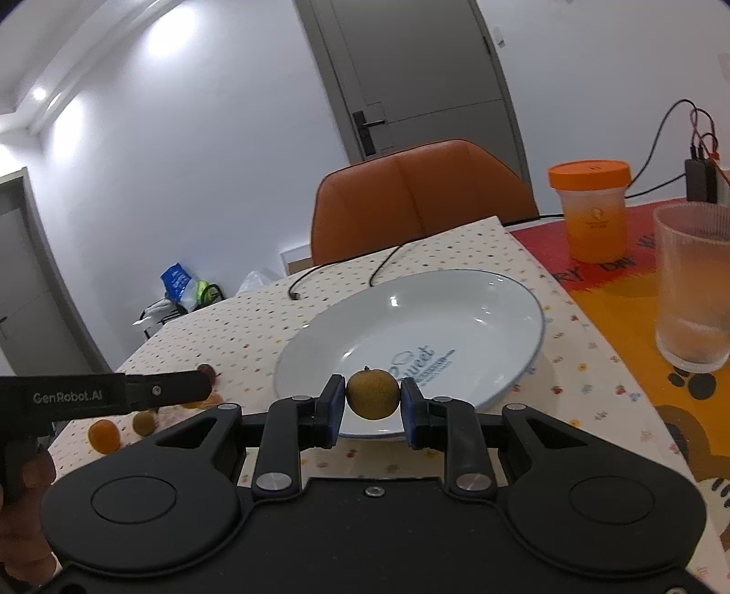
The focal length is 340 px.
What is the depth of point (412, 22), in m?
1.27
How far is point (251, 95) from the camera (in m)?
1.48
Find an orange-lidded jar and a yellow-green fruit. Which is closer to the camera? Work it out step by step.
Orange-lidded jar: pixel (591, 188), depth ≈ 28.3 cm
Yellow-green fruit: pixel (373, 392), depth ≈ 12.6 cm
Depths: 12.6 < 28.3
Closer to the camera: yellow-green fruit
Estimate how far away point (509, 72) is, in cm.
127.1
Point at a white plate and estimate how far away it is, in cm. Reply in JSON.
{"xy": [465, 332], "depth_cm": 28.0}
